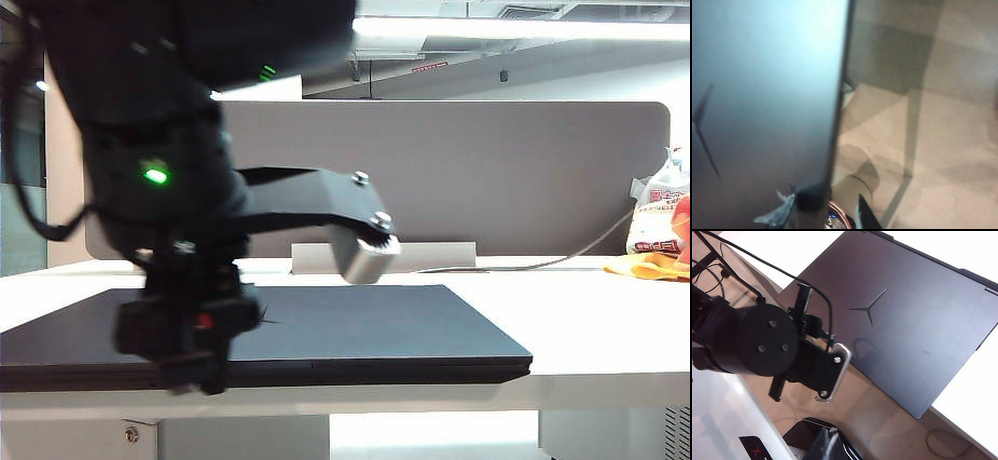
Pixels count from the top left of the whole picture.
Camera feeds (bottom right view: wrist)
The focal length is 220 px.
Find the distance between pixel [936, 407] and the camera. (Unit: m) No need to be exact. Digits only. 0.32
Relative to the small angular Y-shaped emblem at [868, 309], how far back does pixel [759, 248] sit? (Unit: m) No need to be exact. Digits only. 0.16
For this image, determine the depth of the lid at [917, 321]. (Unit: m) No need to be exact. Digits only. 0.36
